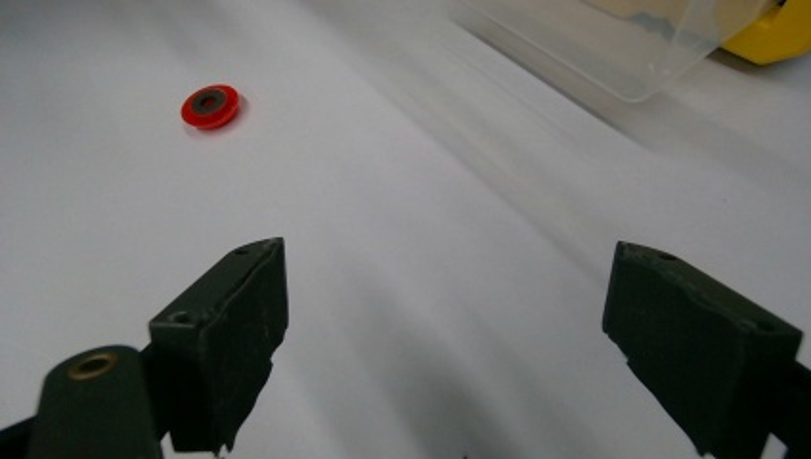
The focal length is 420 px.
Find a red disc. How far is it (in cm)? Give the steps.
Pixel: (209, 109)
Edge pixels: (182, 107), (238, 107)
Apparent size = 238 − 182 = 56 px
Real size ≈ 2.9 cm
Depth = focal length × real size / apparent size = 420 × 2.9 / 56 = 21.8 cm
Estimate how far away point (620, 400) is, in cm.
12.5
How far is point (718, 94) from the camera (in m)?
0.183
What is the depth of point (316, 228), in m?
0.170
